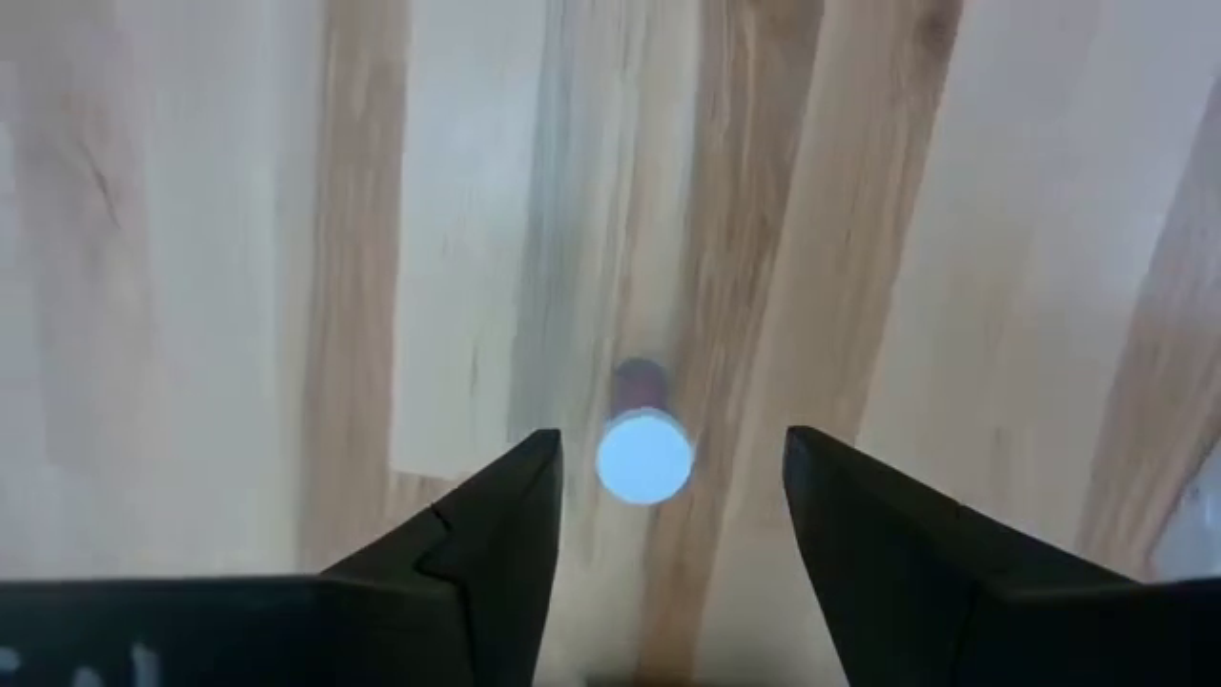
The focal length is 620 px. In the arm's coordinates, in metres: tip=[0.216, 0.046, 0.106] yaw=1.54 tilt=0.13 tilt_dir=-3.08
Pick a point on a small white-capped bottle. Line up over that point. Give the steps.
Small white-capped bottle: at (645, 458)
Going straight down, the gripper lands at: (649, 331)
Gap right in the picture ≈ -0.002 m
Gap up in the picture ≈ -0.023 m
Picture right, in the arm's axes = (cos(yaw), sin(yaw)) = (cos(1.54), sin(1.54)) = (0.031, 1.000)
Picture up, in the arm's axes = (-sin(yaw), cos(yaw)) = (-1.000, 0.031)
Move = gap right × picture right + gap up × picture up = -0.002 × (0.031, 1.000) + (-0.023) × (-1.000, 0.031) = (0.023, -0.003) m
Target = tip + move = (0.216, 0.046) + (0.023, -0.003) = (0.239, 0.043) m
Distance to move = √(0.023² + (-0.003)²) = 0.023 m
Lined up before moving (within 0.02 m)? 0.023 ≥ 0.02, so no
